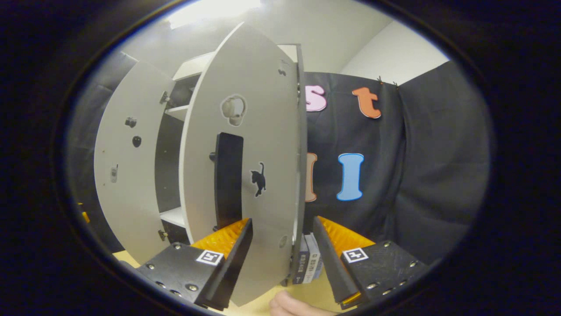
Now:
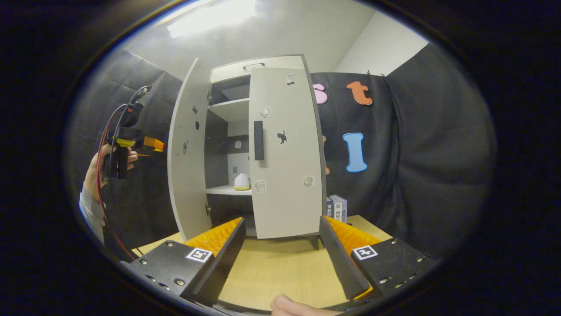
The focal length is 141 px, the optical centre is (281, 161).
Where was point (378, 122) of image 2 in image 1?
[384, 141]
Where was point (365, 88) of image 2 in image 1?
[374, 97]
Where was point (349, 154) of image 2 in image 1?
[343, 179]
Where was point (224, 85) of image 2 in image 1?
[193, 82]
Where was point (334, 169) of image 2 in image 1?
[322, 196]
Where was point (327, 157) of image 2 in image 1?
[316, 180]
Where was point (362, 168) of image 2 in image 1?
[355, 196]
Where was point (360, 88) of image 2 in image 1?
[368, 97]
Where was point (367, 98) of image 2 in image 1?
[375, 110]
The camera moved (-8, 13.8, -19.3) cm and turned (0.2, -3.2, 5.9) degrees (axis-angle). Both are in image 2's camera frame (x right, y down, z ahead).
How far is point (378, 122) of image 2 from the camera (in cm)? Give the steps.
Match in image 1: (384, 141)
Lens distortion: too large to triangulate
Depth ≈ 88.3 cm
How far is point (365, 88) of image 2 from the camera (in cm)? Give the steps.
Match in image 1: (374, 97)
Lens distortion: too large to triangulate
Depth ≈ 90.1 cm
